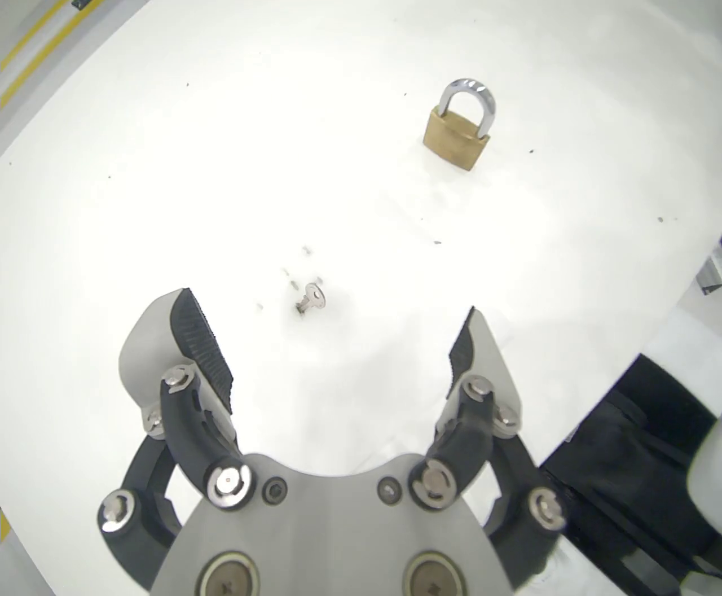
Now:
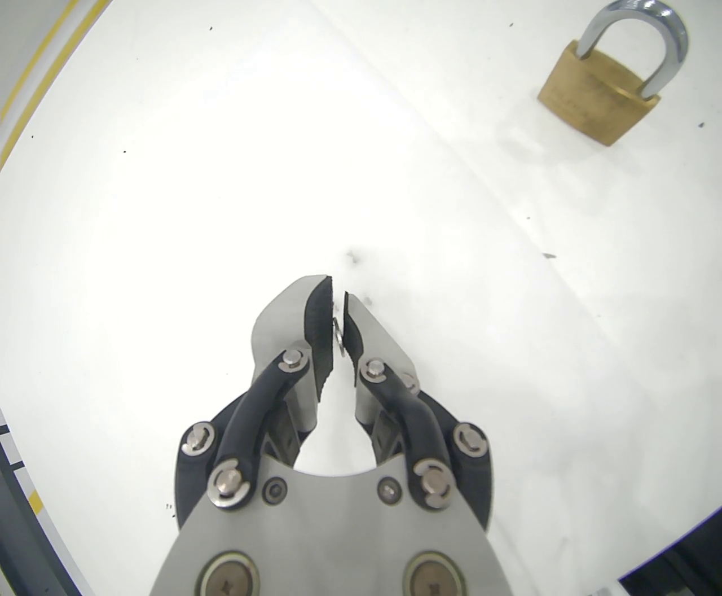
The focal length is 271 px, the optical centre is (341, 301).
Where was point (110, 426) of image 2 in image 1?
[86, 421]
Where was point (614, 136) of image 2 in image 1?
[470, 164]
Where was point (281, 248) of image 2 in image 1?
[250, 247]
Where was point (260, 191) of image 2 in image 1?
[231, 205]
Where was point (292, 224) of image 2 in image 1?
[258, 229]
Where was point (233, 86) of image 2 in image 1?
[207, 128]
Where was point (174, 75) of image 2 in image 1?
[156, 117]
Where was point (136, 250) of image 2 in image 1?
[119, 256]
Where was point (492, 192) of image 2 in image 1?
[398, 203]
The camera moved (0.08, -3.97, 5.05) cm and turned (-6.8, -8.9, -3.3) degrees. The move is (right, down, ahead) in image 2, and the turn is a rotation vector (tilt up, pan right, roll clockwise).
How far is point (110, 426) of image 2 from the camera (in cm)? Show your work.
Match in image 1: (86, 421)
Lens distortion: too large to triangulate
Depth by eye ≈ 21.0 cm
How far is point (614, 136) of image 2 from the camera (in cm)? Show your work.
Match in image 1: (470, 164)
Lens distortion: too large to triangulate
Depth by eye ≈ 11.7 cm
